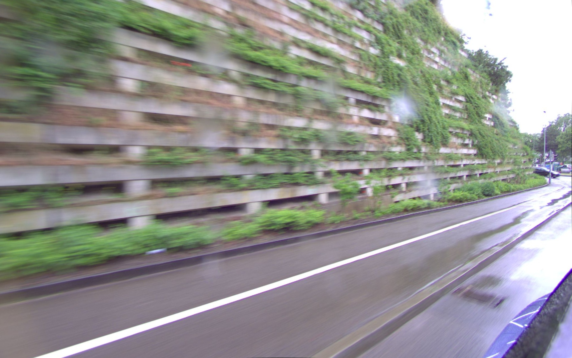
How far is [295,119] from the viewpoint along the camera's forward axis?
792 centimetres

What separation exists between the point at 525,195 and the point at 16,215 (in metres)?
21.0

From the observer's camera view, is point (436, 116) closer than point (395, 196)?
No

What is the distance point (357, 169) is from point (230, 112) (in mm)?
5184

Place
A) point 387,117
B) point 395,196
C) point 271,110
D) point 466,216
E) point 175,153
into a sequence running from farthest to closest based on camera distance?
point 387,117
point 395,196
point 466,216
point 271,110
point 175,153

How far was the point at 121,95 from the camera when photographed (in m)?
5.13

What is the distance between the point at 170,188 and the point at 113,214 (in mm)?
974

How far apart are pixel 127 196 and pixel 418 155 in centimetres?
1126

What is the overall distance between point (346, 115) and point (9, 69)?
8.03 metres

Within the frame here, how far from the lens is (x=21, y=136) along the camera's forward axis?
420cm

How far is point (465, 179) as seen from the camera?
51.1 ft

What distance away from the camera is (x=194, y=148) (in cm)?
615

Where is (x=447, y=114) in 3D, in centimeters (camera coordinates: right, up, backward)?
(924, 327, -1651)

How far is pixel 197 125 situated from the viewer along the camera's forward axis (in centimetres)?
607

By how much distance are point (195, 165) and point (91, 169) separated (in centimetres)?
175

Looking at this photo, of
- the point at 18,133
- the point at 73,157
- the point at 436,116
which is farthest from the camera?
the point at 436,116

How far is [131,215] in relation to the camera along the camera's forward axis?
4.95m

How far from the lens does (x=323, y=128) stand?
339 inches

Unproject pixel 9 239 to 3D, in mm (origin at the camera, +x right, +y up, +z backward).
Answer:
(-3648, -814, -3949)

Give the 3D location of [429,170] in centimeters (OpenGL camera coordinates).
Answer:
(643, 23, -1292)

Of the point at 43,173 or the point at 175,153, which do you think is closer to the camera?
the point at 43,173

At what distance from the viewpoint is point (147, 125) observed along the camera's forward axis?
17.8 feet

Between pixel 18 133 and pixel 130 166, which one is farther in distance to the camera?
pixel 130 166
